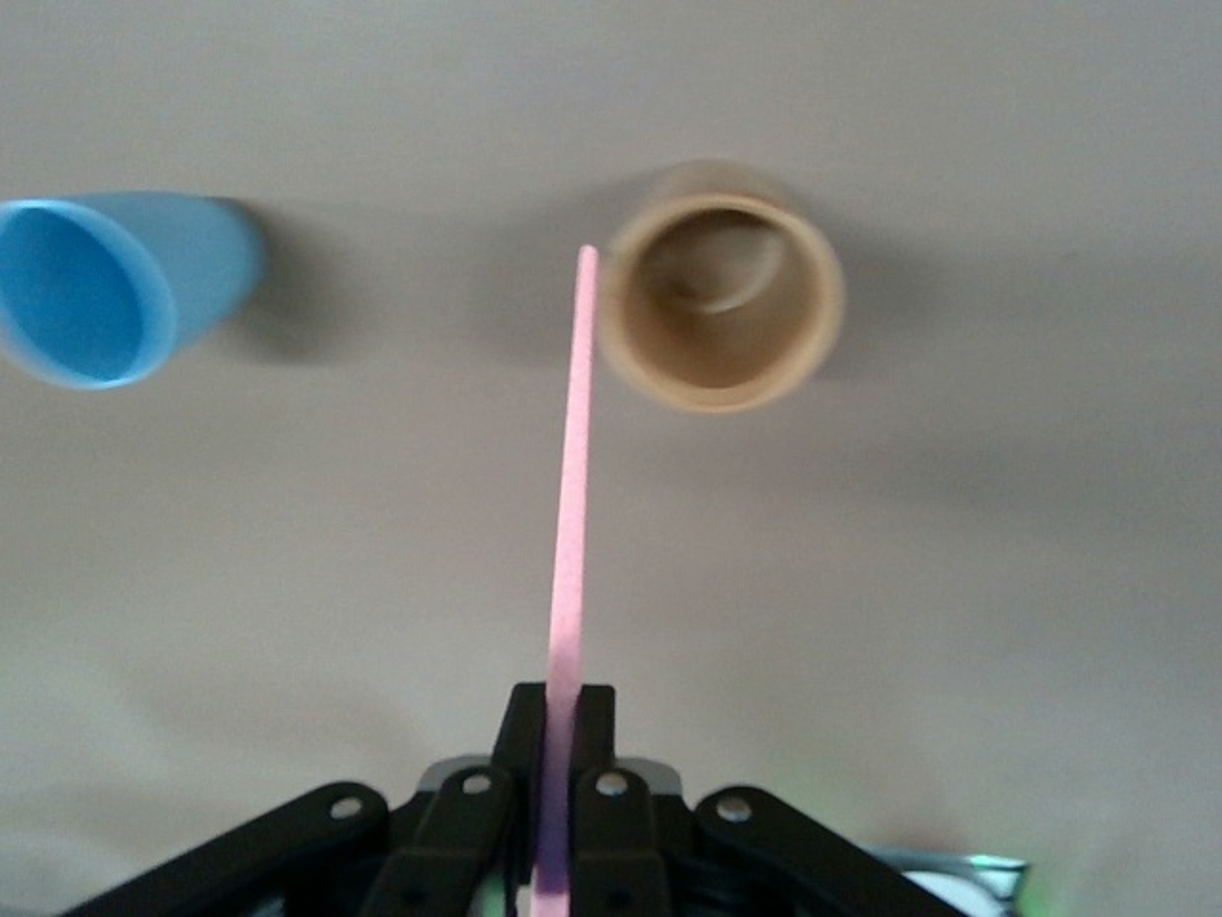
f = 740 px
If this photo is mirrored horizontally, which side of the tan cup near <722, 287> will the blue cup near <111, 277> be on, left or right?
Right.
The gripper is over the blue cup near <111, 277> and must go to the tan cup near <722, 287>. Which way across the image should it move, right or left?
Right.
